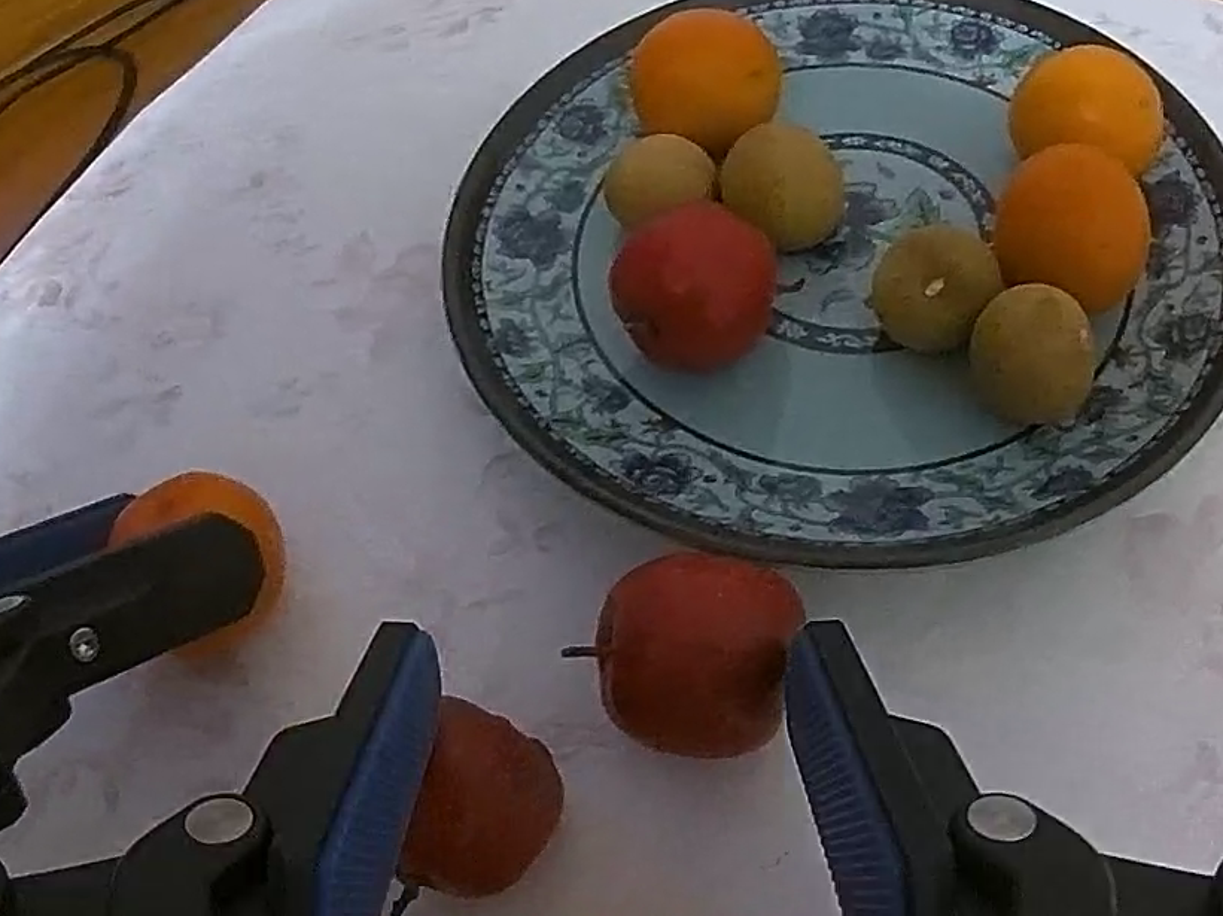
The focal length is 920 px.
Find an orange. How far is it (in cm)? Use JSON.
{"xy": [1074, 225], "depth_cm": 15.1}
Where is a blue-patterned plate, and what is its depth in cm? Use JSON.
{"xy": [834, 447], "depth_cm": 16.5}
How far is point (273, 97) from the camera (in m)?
0.293
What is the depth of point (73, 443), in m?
0.215
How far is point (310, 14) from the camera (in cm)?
33.0
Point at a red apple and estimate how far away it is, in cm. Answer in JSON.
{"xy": [693, 635], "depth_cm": 12.8}
